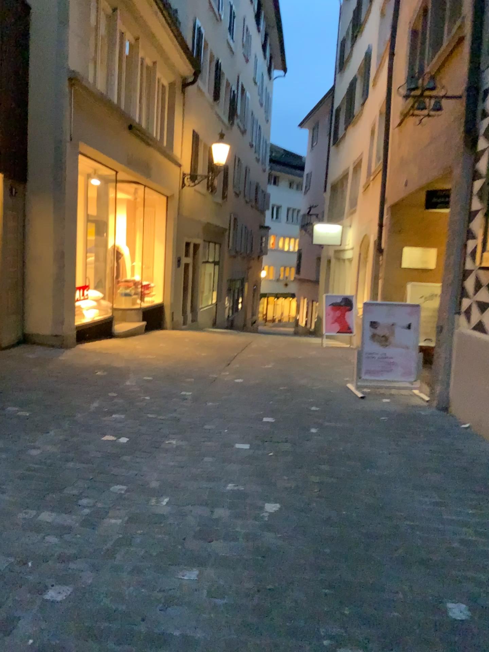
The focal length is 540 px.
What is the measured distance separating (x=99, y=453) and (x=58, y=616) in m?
1.61

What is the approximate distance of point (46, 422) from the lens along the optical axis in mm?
4012

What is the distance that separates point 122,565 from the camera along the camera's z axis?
2260mm

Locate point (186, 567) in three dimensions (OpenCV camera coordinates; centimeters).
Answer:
(-24, 104, 226)

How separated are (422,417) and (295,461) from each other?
5.67 ft

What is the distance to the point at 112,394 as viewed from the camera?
4.93 m

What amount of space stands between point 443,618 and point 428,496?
3.67ft

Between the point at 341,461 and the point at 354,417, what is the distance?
1147mm

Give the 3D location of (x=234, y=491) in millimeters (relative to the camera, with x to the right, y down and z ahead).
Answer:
(-51, 967, 3039)

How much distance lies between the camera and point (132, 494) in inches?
116

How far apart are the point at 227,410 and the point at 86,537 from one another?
237 centimetres

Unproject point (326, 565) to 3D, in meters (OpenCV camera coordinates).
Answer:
(0.35, 1.05, 2.31)

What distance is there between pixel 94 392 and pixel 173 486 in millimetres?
2134

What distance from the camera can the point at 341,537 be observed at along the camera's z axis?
2.56 m

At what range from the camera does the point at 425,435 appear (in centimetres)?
425

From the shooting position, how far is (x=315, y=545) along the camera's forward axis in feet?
8.13

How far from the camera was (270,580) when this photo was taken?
2193 mm

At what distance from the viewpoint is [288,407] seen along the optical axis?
16.3ft
